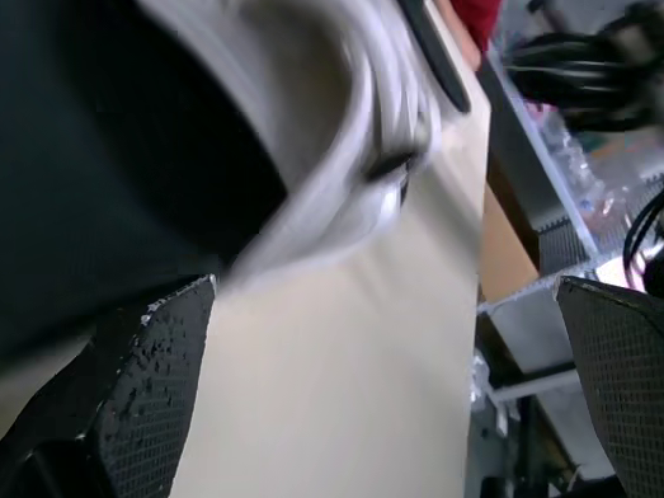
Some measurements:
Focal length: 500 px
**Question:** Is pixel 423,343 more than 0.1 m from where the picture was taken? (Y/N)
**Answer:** Y

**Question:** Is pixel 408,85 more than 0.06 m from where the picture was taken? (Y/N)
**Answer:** Y

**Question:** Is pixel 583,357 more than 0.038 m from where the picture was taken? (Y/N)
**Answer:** Y

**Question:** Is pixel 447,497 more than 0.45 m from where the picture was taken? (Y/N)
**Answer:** N

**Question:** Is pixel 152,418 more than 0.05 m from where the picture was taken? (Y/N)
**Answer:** Y

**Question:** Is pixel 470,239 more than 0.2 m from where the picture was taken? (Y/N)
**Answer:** Y

